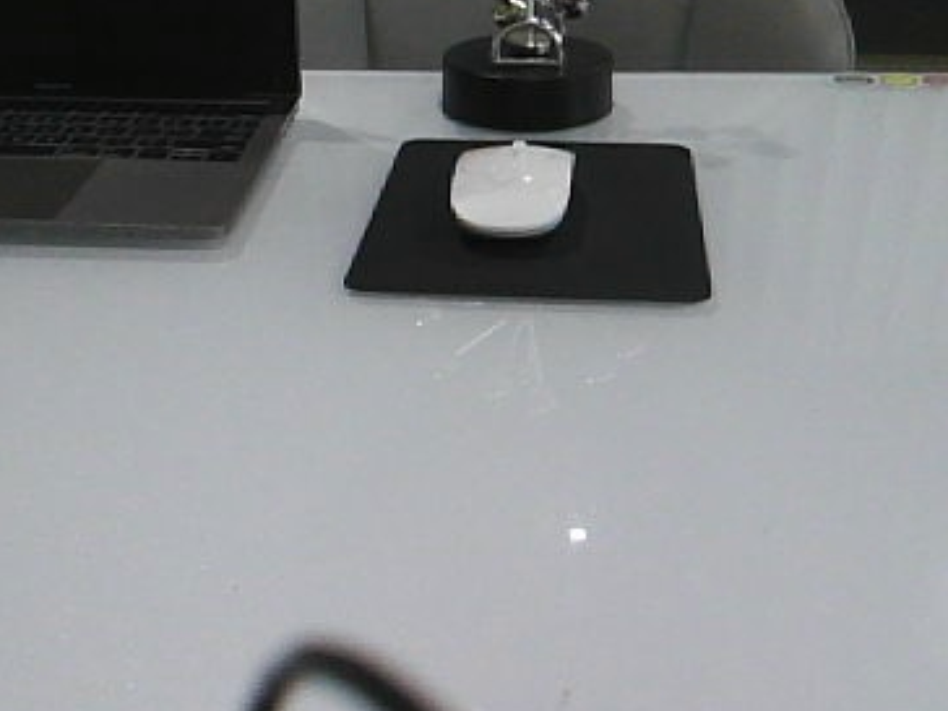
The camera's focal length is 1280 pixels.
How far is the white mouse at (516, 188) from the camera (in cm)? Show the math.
Real size: about 5.6 cm
Edge pixels: (451, 188), (569, 188)
Size in pixels = 569 - 451 = 118 px
Depth = focal length * real size / size in pixels = 1280 * 5.6 / 118 = 60.7 cm
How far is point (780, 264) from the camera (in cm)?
59.1
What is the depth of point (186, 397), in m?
0.491
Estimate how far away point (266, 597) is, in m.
0.388
